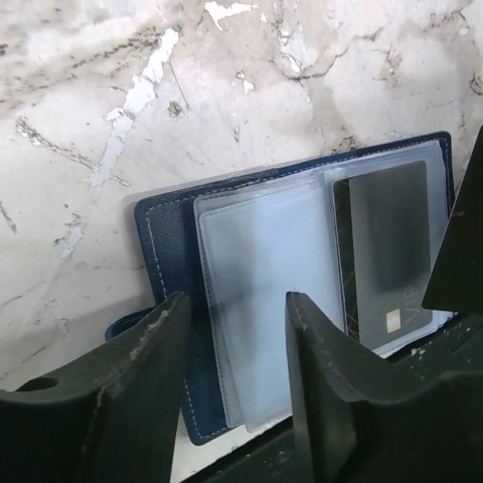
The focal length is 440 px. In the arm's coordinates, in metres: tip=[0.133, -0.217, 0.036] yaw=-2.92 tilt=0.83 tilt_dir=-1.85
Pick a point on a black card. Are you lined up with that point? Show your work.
Black card: at (382, 196)
Going straight down, the gripper lands at: (213, 286)
Gap right in the image ~ 0.081 m
Gap up in the image ~ 0.033 m
Image right, in the arm's axes = (cos(yaw), sin(yaw)) = (cos(-2.92), sin(-2.92)) = (-0.976, -0.220)
Image up, in the arm's axes = (-sin(yaw), cos(yaw)) = (0.220, -0.976)
Move = gap right * image right + gap up * image up = 0.081 * (-0.976, -0.220) + 0.033 * (0.220, -0.976) = (-0.072, -0.050) m
New position = tip + move = (0.133, -0.217) + (-0.072, -0.050) = (0.061, -0.267) m
Distance to move = sqrt((-0.072)**2 + (-0.050)**2) = 0.088 m
Lined up (within 0.02 m)? 0.088 >= 0.02, so no
